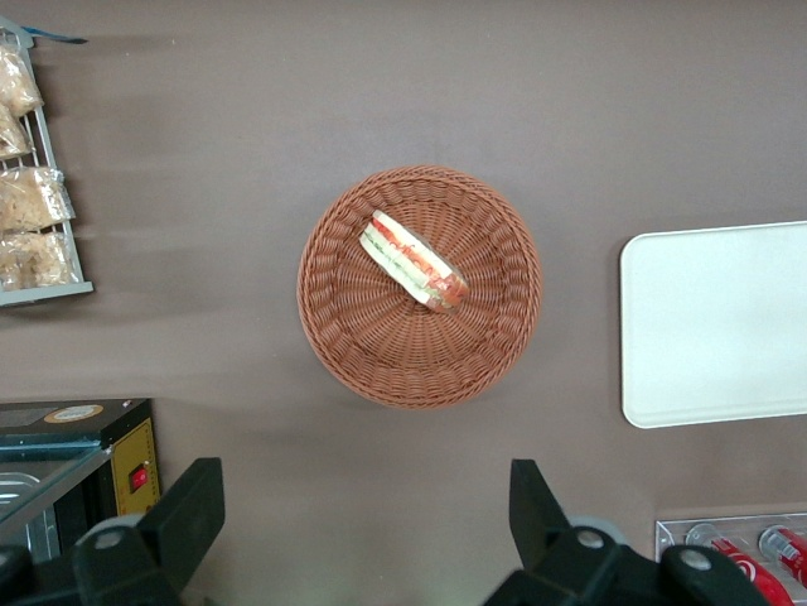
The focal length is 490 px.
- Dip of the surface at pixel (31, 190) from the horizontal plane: 14°
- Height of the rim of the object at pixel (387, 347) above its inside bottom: 4.9cm
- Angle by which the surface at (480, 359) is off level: 48°
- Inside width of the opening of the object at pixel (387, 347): 27.4cm
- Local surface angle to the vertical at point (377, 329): 86°
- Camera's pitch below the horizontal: 83°
